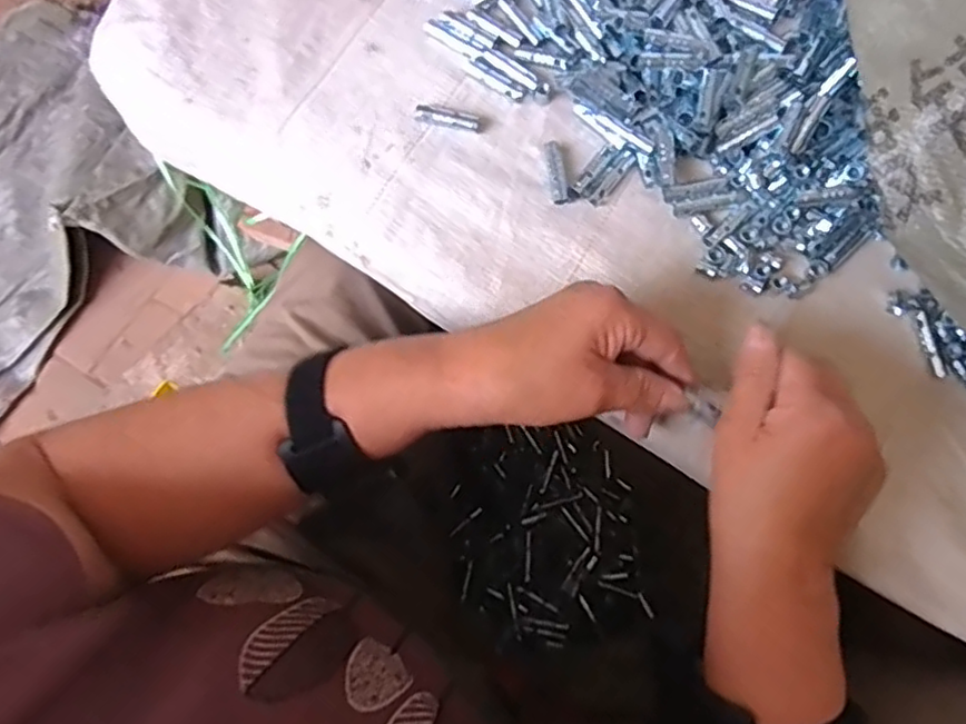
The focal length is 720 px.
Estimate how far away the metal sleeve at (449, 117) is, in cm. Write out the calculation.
Edge pixels: (414, 112), (485, 125)
Real size ≈ 4.7 cm
Apparent size = √((485 - 414)² + (125 - 112)²) = 72 px
Distance = focal length × real size / apparent size = 720 × 4.7 / 72 = 47.0 cm
